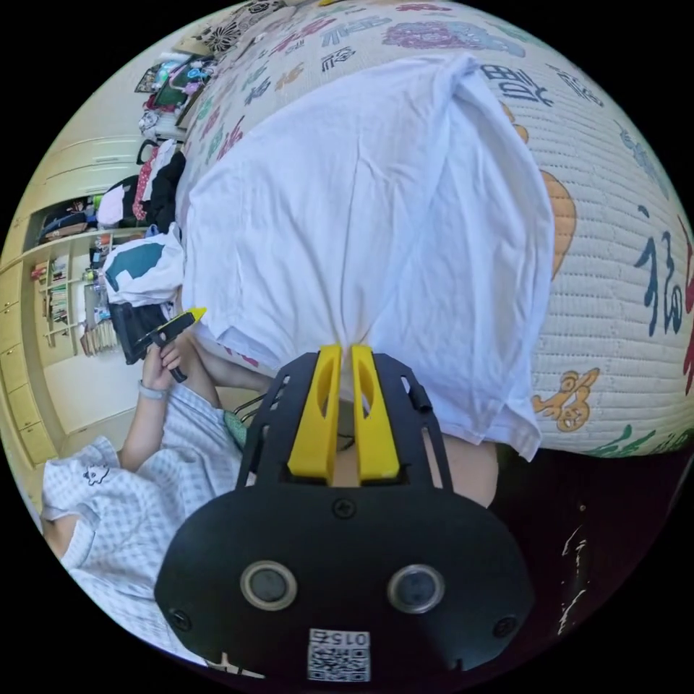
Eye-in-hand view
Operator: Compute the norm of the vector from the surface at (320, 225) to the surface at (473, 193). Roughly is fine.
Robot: roughly 0.11 m
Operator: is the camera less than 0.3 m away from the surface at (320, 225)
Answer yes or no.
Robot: Yes.
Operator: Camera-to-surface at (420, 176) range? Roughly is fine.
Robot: Maybe 0.10 m.
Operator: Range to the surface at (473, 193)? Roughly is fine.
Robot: Approximately 0.09 m.
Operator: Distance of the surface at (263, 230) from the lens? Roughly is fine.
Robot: Estimated at 0.17 m.
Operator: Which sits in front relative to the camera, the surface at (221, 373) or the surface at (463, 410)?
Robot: The surface at (463, 410), it seems.
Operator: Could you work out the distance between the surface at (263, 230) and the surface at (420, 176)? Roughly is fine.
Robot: It comes to 0.15 m.
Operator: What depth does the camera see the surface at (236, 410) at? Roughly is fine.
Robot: Its depth is about 0.43 m.
